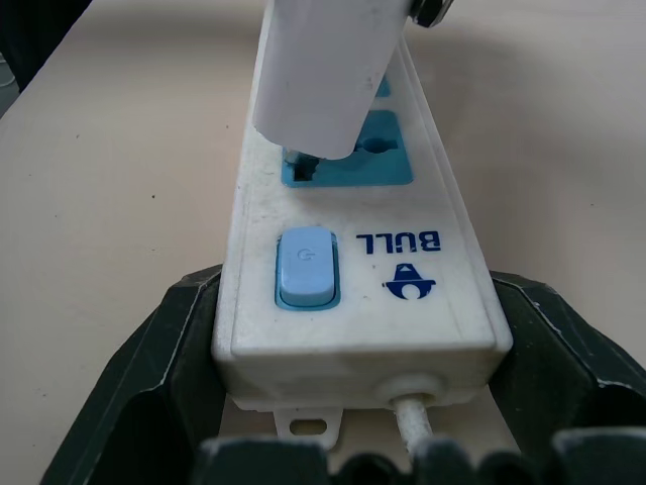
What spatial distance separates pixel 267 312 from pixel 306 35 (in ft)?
0.168

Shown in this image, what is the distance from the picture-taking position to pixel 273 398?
0.081 meters

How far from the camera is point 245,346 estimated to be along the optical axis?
0.071 metres

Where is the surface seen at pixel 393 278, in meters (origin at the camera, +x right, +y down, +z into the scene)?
(0.015, 0.007, 0.080)

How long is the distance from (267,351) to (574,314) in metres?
0.054

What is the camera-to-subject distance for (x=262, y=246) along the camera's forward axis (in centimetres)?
8.6

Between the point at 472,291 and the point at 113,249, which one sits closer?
the point at 472,291

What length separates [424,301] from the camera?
0.076 meters

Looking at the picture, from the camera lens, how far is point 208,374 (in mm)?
71

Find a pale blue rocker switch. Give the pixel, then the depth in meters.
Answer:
(303,266), 0.079 meters

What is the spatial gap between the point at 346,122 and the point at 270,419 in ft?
0.229

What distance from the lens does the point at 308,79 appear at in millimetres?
76

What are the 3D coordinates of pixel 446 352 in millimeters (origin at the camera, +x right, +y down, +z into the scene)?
(23, 20, 71)

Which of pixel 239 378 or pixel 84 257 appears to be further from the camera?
pixel 84 257

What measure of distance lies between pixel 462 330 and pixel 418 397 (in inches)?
0.71

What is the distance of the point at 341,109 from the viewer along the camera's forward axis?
0.081m

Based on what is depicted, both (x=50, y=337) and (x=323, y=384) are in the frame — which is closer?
(x=323, y=384)

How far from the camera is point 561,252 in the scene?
5.32 inches
